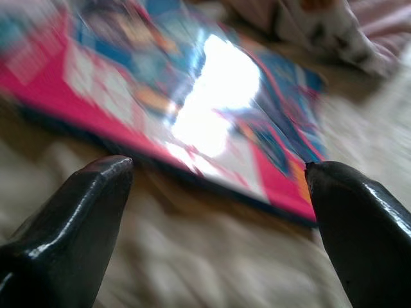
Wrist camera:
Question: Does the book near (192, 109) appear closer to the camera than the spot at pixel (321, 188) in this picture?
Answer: nope

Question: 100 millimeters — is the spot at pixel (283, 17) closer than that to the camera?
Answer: nope

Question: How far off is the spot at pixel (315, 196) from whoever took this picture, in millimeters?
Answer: 94 millimeters

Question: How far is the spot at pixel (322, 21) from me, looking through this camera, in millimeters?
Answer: 250 millimeters

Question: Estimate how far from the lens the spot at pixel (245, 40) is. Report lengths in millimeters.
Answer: 205 millimeters

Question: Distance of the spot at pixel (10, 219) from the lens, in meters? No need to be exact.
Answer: 0.11 meters

